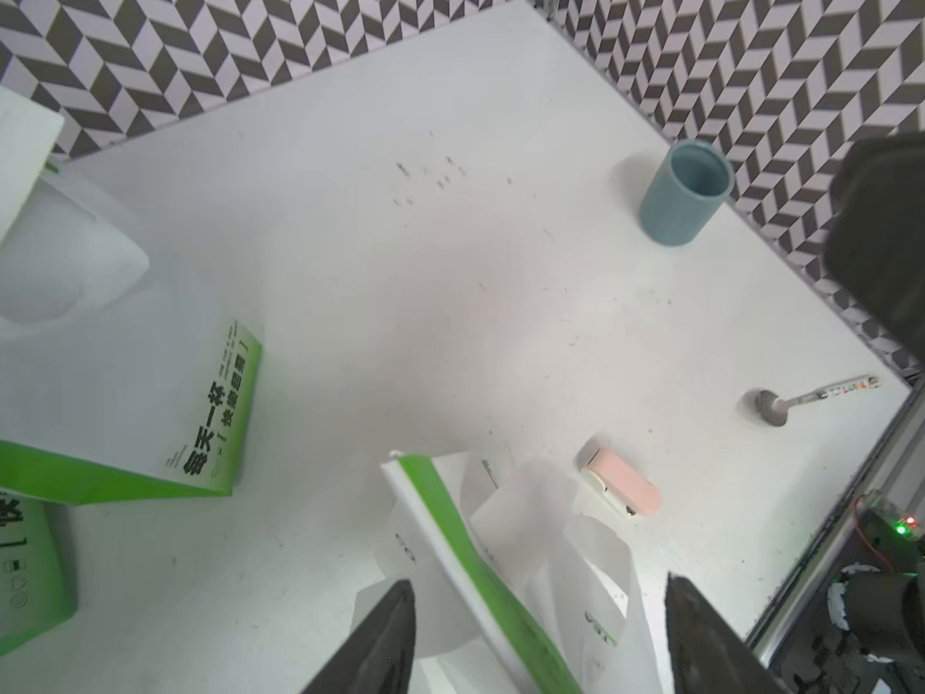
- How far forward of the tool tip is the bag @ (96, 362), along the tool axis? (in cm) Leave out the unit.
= 11.2
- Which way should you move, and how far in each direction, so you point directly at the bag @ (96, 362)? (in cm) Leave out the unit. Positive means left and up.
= [21.2, 0.5]
